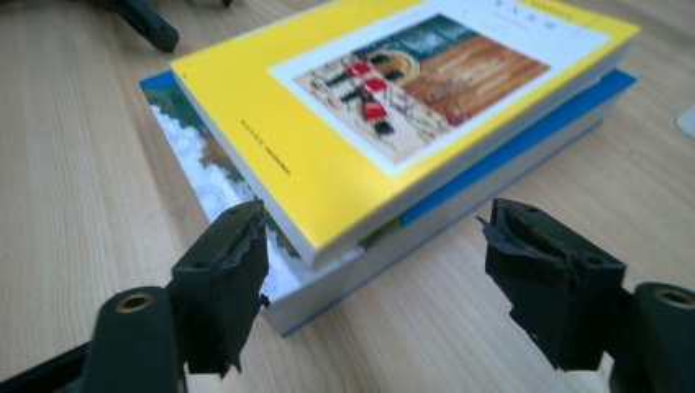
**Which is more close to camera, the point at <212, 275> or the blue book at <525, 136>?**
point at <212, 275>

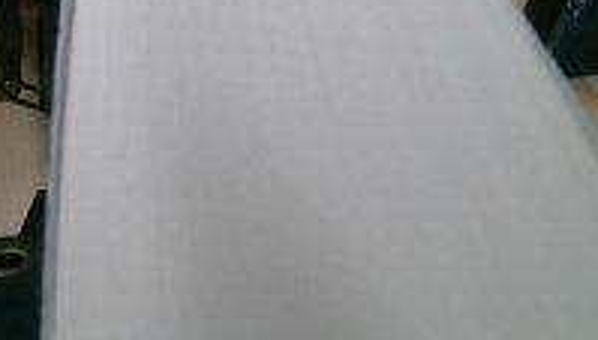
**Which is more close to camera, the point at <31, 16> or the point at <563, 25>?**
point at <31, 16>

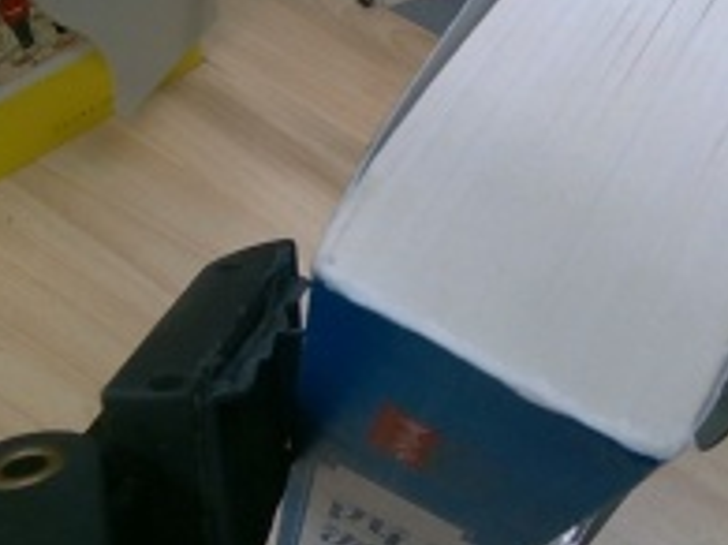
**Which is more close to camera, the point at <87, 405> or the point at <408, 69>?**
point at <87, 405>

